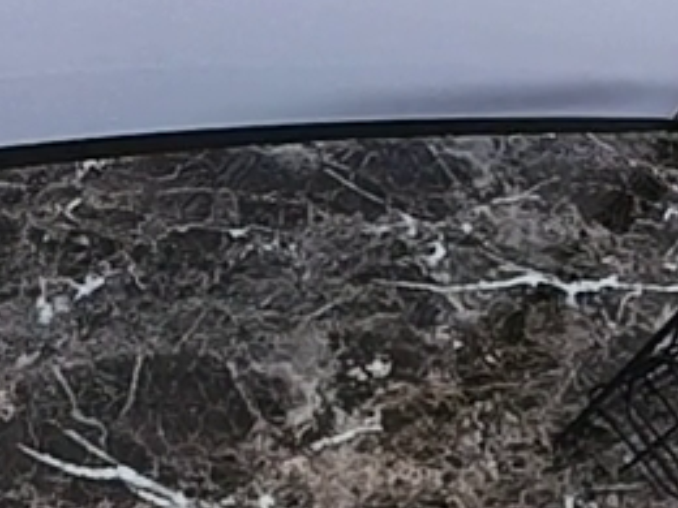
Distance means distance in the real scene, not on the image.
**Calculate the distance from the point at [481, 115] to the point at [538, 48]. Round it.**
It's about 7 centimeters.

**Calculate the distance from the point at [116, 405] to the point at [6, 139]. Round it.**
It's about 19 centimeters.

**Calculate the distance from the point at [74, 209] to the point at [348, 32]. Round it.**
It's about 21 centimeters.

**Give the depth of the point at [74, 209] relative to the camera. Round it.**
Maybe 47 centimeters.

